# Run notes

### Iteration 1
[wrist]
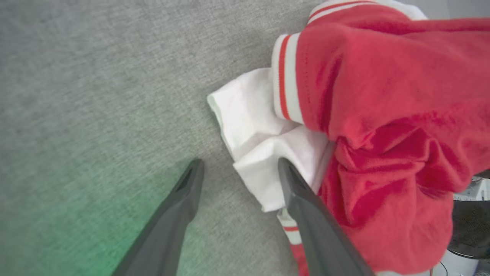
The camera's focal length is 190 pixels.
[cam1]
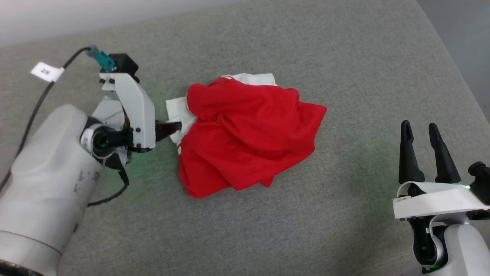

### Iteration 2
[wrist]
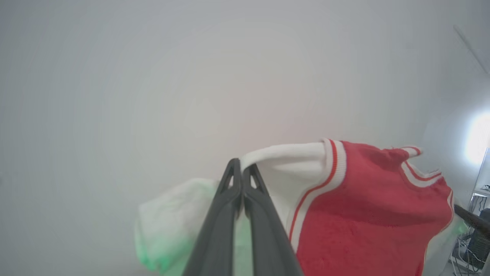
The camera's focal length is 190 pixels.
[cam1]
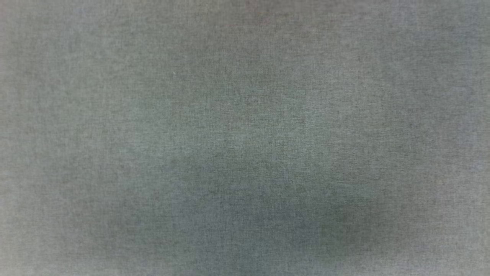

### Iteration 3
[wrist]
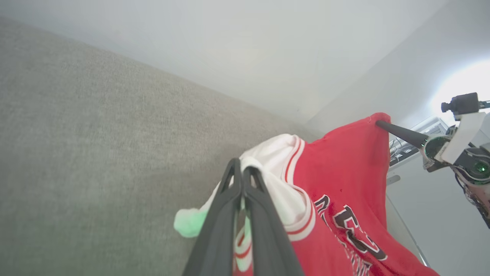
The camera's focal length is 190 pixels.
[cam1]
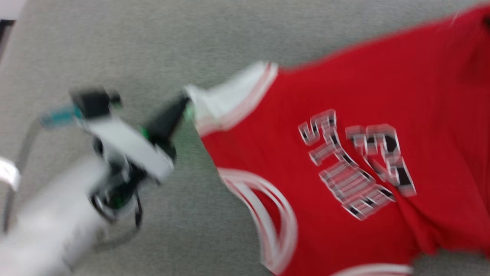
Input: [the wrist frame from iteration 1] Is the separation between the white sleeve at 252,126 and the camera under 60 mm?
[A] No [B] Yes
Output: A
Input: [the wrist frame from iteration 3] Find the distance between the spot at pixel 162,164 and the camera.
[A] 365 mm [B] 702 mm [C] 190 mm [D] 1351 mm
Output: C
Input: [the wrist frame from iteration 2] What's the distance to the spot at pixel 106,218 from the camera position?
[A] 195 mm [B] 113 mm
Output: A
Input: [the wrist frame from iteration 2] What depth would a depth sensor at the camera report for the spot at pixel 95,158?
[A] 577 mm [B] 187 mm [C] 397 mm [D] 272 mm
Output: B
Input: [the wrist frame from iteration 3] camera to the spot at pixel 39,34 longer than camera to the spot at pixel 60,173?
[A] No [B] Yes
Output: B
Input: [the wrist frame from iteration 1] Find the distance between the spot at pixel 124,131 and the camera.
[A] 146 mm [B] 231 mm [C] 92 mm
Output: C
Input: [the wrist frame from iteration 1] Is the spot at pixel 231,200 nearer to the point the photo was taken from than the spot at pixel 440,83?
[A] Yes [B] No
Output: B
